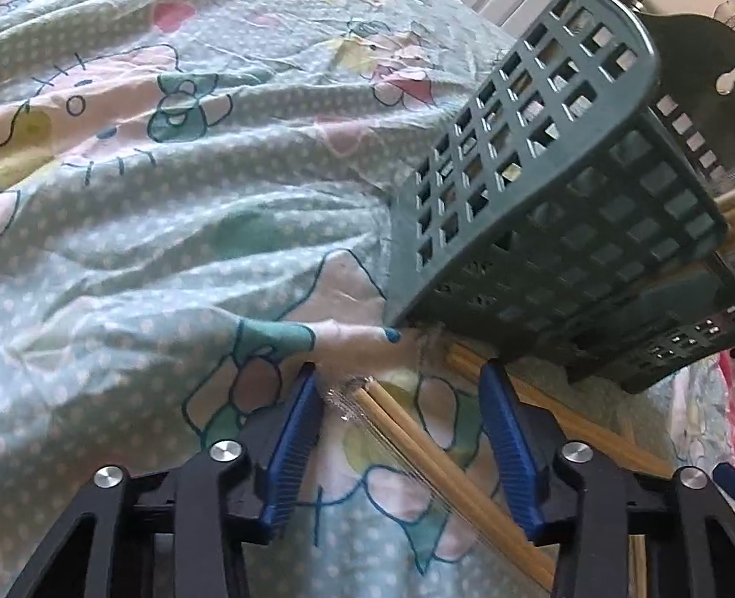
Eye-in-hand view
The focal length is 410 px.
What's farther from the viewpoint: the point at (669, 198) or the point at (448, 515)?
the point at (448, 515)
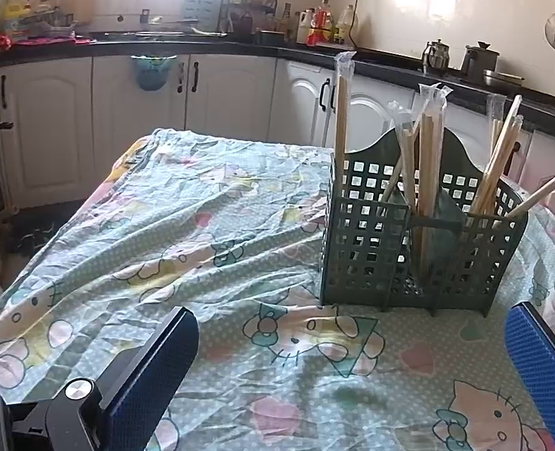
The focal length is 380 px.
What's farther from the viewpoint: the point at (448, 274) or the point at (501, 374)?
the point at (448, 274)
